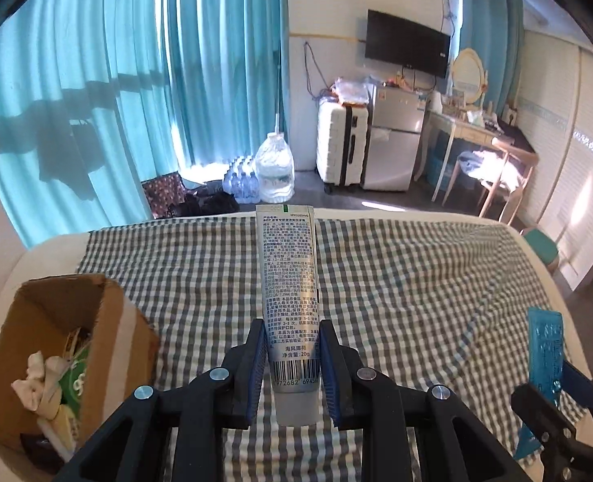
**I want to know how far point (310, 454) is from the camera.
A: 12 cm
B: 6 cm
C: 21 cm**
C: 21 cm

**Range to the checked cloth seen at (402, 277)?
A: 40 cm
B: 77 cm**
A: 40 cm

**Give the depth of the open cardboard box seen at (109, 310) relative to the camera.
A: 21 cm
B: 10 cm
C: 5 cm**
A: 21 cm

**Camera-wise, point (468, 179) or the silver printed tube seen at (288, 269), which is closer?
A: point (468, 179)
B: the silver printed tube seen at (288, 269)**
B: the silver printed tube seen at (288, 269)

